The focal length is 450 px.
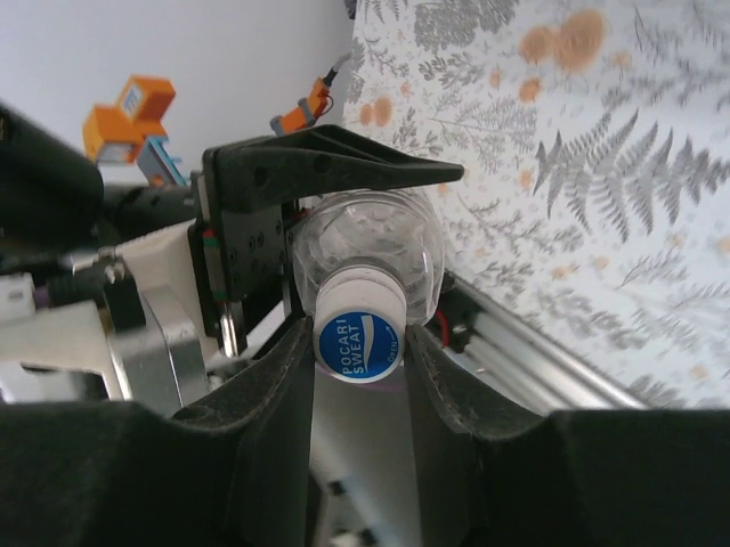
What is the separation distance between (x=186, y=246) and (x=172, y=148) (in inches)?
21.55

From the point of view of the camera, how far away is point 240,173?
158 mm

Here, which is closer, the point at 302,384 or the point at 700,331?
the point at 302,384

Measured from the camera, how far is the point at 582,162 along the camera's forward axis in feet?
1.260

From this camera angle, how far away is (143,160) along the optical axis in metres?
0.630

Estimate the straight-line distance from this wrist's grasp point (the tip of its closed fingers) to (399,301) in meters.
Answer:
0.016

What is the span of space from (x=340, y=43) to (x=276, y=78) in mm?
122

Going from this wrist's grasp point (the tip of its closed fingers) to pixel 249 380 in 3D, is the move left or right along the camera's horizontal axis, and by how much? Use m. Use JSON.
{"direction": "left", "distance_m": 0.022}

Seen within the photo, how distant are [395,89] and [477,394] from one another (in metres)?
0.561

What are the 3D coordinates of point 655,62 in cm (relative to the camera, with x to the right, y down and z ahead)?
(21.3, -15.5, 32.8)

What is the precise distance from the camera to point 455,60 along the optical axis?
489 mm

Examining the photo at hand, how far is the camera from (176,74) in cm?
60.6

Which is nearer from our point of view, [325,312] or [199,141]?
[325,312]

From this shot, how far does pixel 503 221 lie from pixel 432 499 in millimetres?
403

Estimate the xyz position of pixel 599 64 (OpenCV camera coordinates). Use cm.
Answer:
(18.9, -16.9, 36.1)

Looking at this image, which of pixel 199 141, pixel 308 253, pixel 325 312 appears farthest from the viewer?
pixel 199 141

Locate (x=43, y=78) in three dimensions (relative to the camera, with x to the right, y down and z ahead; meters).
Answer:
(-0.387, -0.232, 0.532)

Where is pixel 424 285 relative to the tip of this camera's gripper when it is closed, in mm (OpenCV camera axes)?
(25, -14, 32)

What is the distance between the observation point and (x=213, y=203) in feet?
0.532

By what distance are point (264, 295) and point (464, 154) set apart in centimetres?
36.0

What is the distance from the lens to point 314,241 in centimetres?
18.3

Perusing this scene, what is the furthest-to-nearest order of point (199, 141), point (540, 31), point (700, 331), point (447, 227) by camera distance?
point (199, 141) → point (447, 227) → point (540, 31) → point (700, 331)

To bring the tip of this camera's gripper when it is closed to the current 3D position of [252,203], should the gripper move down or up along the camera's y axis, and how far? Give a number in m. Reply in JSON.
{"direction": "up", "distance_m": 0.044}

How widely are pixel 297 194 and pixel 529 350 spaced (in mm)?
353

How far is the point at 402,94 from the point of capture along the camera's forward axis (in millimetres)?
571

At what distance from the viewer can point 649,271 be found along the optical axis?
1.144 feet

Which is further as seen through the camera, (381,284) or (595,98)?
(595,98)
